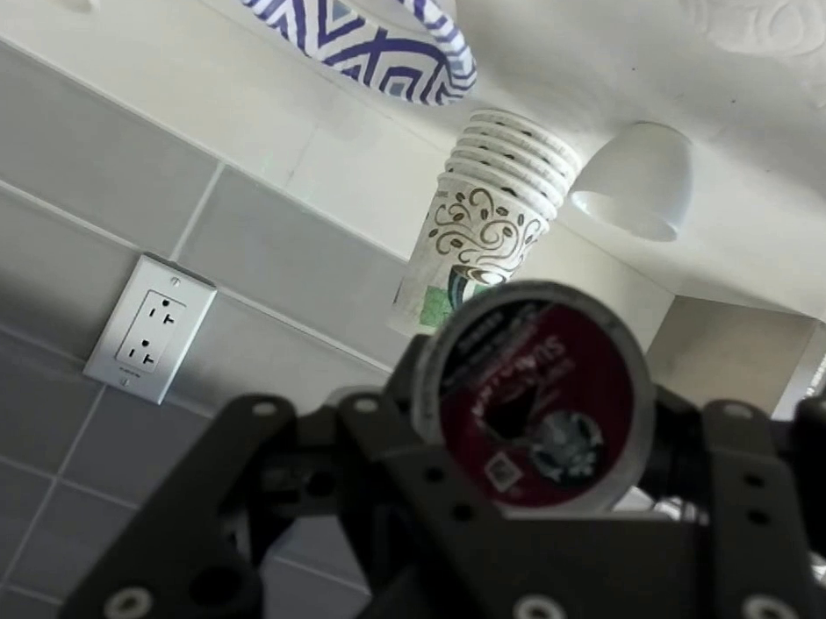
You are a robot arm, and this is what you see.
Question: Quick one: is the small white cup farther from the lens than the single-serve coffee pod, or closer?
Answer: farther

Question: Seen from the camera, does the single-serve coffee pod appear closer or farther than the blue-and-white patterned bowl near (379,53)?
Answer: closer

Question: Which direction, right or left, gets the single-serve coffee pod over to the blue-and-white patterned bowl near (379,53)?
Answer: left

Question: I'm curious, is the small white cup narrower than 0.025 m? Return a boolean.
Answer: false

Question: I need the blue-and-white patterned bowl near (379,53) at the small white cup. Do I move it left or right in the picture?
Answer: right

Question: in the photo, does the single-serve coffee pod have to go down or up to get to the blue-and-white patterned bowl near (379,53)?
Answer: up

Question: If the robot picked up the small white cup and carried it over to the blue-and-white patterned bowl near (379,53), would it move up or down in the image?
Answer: up

